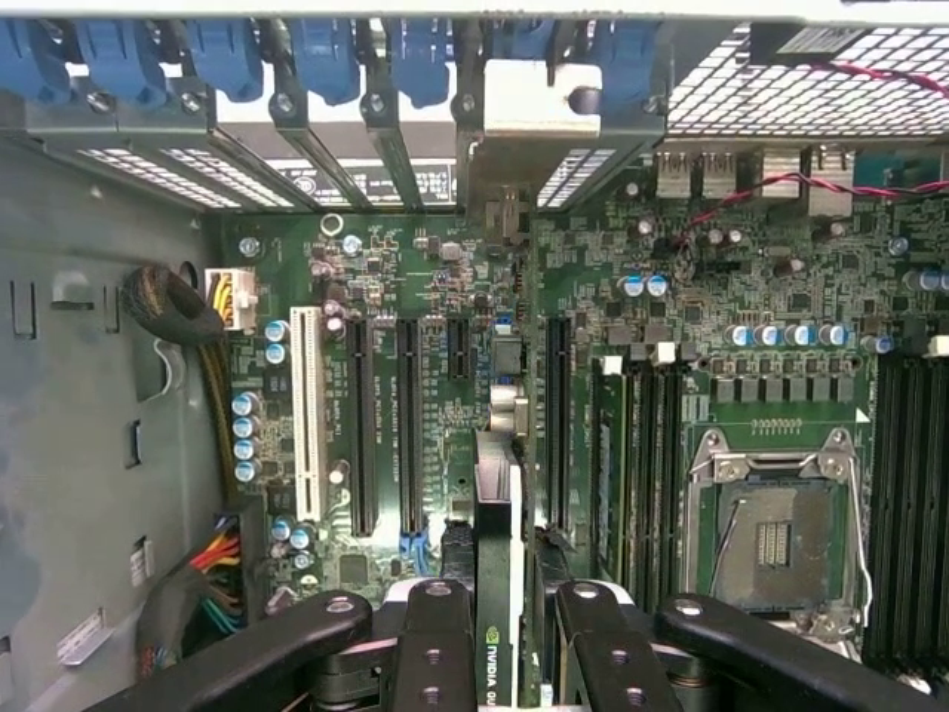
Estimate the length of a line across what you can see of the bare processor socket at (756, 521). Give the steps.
Actual span ≈ 7.7 cm
Edge pixels: (686, 522), (858, 520)
Span in the image = sqrt((858 - 686)^2 + (522 - 520)^2) = 172 px
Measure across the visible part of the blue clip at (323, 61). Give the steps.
Actual span ≈ 1.3 cm
Edge pixels: (295, 65), (357, 57)
Span in the image = sqrt((357 - 295)^2 + (65 - 57)^2) = 63 px
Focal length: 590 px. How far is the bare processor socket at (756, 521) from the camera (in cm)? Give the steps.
Depth = focal length * actual span / span in the image = 590 * 7.7 / 172 = 26.4 cm
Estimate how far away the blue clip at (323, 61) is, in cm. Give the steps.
Depth = focal length * actual span / span in the image = 590 * 1.3 / 63 = 12.2 cm
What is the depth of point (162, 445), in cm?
20.2
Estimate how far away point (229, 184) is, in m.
0.185
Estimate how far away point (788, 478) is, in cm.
25.0
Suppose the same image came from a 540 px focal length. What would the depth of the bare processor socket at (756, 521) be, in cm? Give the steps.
Depth = focal length * actual span / span in the image = 540 * 7.7 / 172 = 24.2 cm
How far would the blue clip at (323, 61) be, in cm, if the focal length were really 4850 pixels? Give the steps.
Depth = focal length * actual span / span in the image = 4850 * 1.3 / 63 = 100.1 cm
